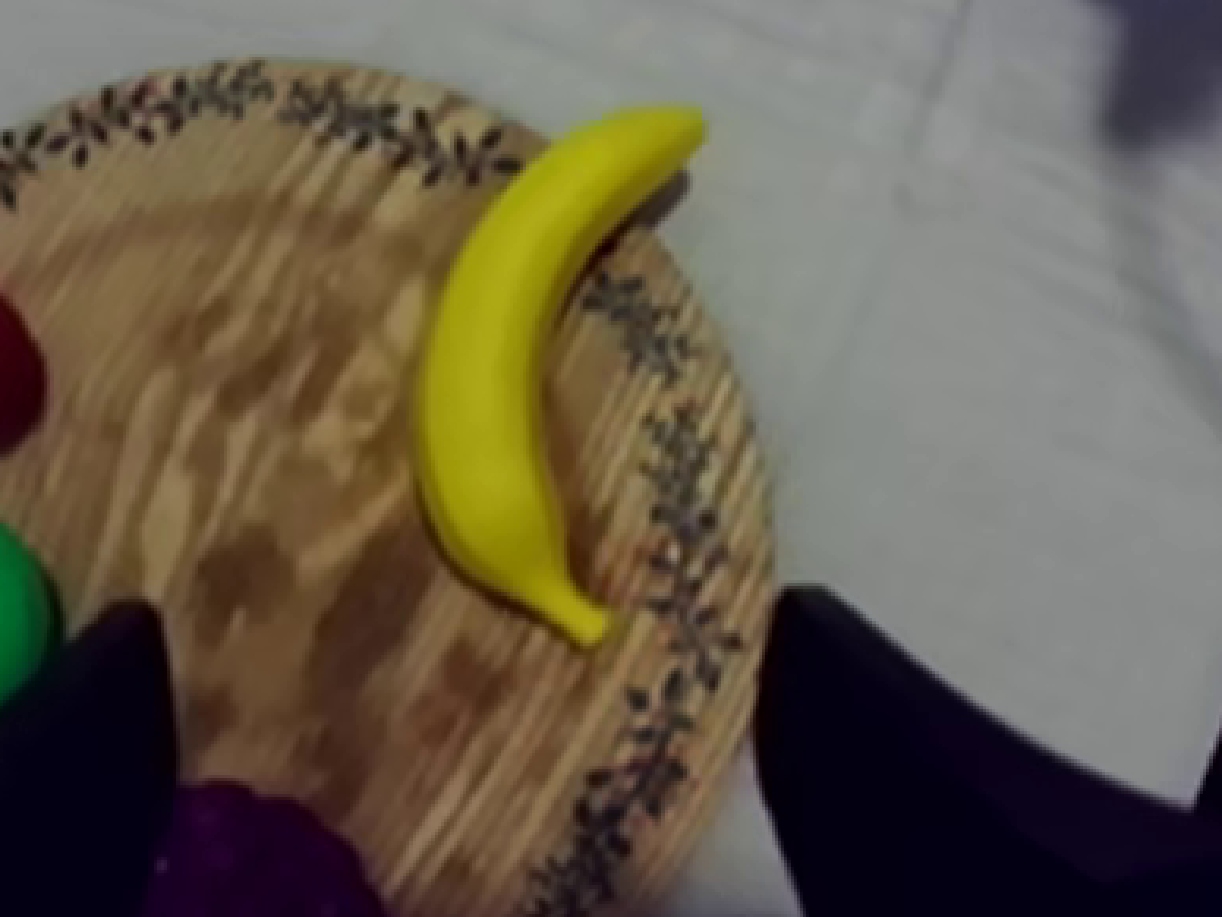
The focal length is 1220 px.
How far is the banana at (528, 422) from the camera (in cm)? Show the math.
Physical span: about 13.7 cm
Endpoints: (496, 596), (584, 125)
Span in pixels = sqrt((584 - 496)^2 + (596 - 125)^2) = 479 px
Distance = focal length * physical span / span in pixels = 1220 * 13.7 / 479 = 34.9 cm
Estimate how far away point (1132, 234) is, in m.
0.36
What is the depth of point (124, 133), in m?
0.40
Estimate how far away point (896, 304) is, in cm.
36.1
